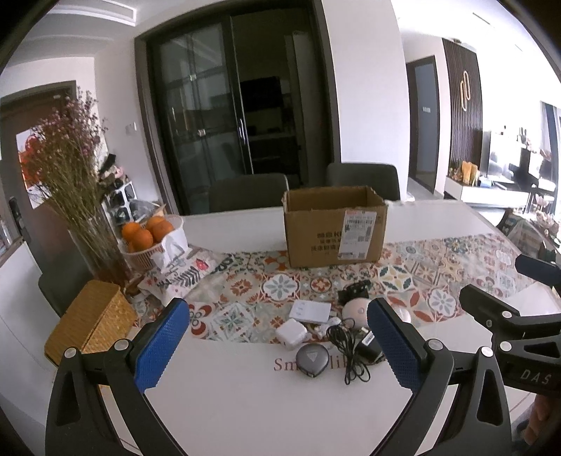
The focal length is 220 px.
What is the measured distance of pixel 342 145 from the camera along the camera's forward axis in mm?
1456

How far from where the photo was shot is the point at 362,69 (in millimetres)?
1114

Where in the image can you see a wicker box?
[89,323]

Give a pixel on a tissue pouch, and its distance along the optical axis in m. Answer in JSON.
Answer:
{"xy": [182, 270], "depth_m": 0.482}

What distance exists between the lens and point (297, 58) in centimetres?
128.4

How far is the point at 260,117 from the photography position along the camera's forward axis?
1.676 meters

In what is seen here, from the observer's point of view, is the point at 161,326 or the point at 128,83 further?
the point at 128,83

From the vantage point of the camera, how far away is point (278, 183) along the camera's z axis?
883 millimetres

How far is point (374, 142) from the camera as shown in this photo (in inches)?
55.94

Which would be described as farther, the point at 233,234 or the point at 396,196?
the point at 396,196

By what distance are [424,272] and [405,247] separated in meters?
0.110

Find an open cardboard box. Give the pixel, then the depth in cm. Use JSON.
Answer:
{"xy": [335, 228], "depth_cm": 46.3}

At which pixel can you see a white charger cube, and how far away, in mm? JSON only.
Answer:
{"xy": [290, 333], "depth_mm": 347}

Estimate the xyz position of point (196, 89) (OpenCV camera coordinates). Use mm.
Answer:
(-663, -1210, 1354)

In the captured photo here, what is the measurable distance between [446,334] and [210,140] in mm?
1874

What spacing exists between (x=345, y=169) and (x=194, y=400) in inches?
40.46

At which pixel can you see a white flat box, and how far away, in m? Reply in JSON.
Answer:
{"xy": [311, 311], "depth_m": 0.395}

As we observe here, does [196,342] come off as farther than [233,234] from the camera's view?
No

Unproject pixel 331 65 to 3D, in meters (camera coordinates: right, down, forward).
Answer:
(0.377, -1.224, 1.126)

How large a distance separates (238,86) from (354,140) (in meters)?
0.981

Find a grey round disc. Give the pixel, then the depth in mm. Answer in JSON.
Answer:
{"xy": [312, 358], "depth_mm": 300}

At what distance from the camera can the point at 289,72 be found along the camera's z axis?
55.44 inches

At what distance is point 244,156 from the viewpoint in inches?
65.03
